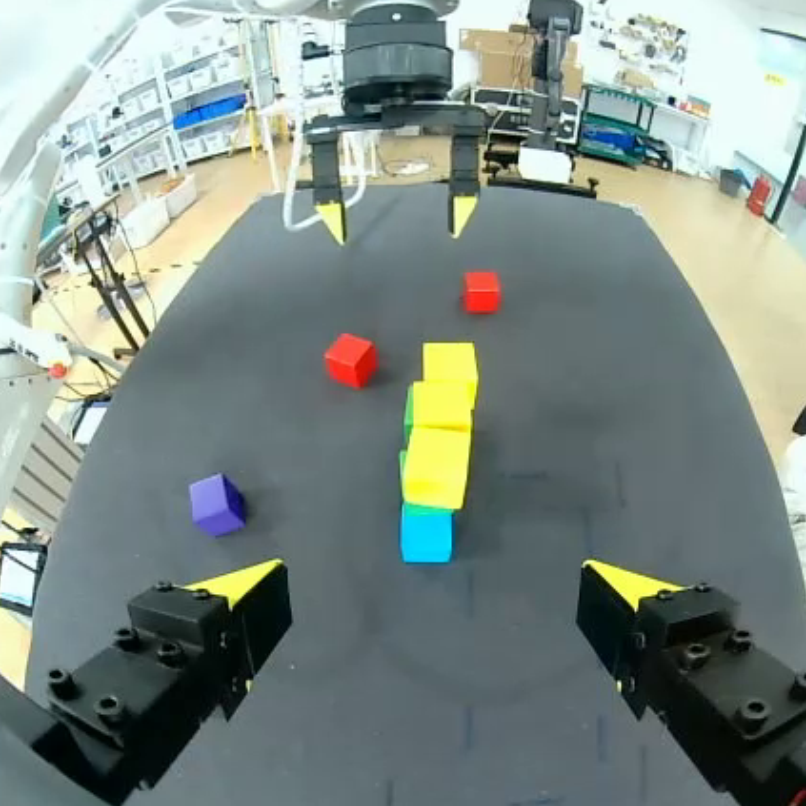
point-to-point distance the yellow cube seen at (x=439, y=454)–the blue cube seen at (x=425, y=524) (m)	0.06
breadth of the yellow cube seen at (x=439, y=454) (m)	0.03
point-to-point distance the red cube seen at (x=353, y=355)–the purple cube seen at (x=218, y=507) (m)	0.16
